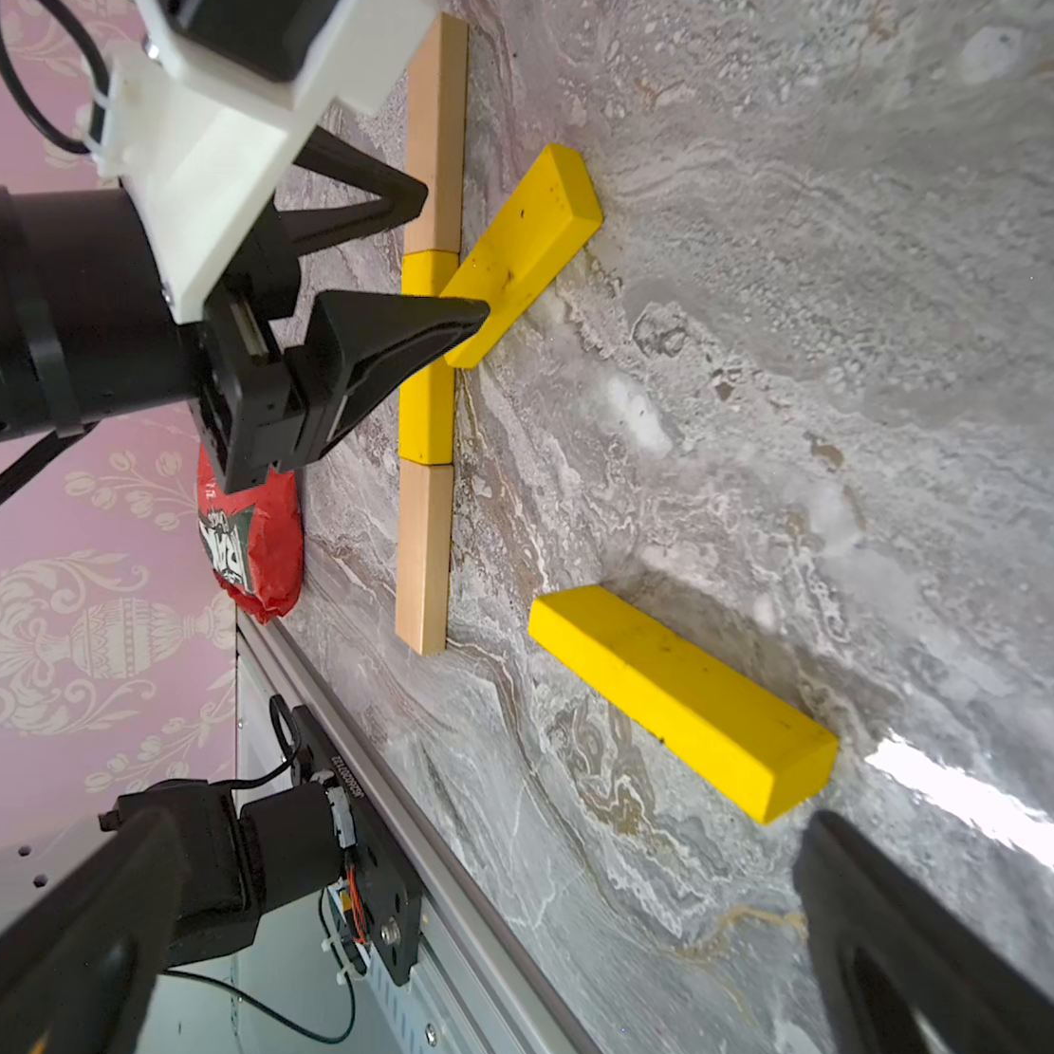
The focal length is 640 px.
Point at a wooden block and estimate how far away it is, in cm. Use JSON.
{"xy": [722, 724], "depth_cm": 16.1}
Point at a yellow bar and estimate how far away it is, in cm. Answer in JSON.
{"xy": [551, 218], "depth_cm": 21.7}
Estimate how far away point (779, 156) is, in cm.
16.7
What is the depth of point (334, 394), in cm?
18.6
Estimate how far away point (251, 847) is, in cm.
39.8
